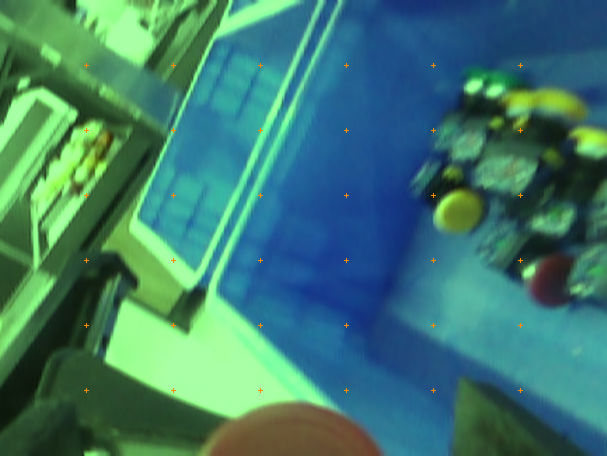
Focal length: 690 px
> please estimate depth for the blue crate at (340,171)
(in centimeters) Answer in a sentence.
The blue crate at (340,171) has a depth from the camera of 61.2 cm.
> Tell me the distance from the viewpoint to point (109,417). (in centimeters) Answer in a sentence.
From the lens, point (109,417) is about 17.6 cm away.
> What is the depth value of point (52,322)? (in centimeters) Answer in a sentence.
Judging by eye, point (52,322) is 20.5 cm from the camera.
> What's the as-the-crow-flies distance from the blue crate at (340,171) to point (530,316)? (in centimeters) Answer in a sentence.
The actual distance between the blue crate at (340,171) and point (530,316) is close to 20.4 cm.
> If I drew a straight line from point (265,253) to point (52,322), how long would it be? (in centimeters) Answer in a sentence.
The segment joining point (265,253) and point (52,322) has a length of 39.5 cm.
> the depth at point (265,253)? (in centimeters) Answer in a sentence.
Seen from the camera, point (265,253) lies at a depth of 59.8 cm.
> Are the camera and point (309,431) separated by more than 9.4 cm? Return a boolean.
True
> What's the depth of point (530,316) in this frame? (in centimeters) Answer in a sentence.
Point (530,316) sits 49.5 cm from the camera.
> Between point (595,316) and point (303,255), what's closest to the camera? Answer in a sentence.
Of point (595,316) and point (303,255), the one in front from the camera's view is point (595,316).
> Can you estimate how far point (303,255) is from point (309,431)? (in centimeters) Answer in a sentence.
From point (309,431) to point (303,255) it is 48.8 cm.
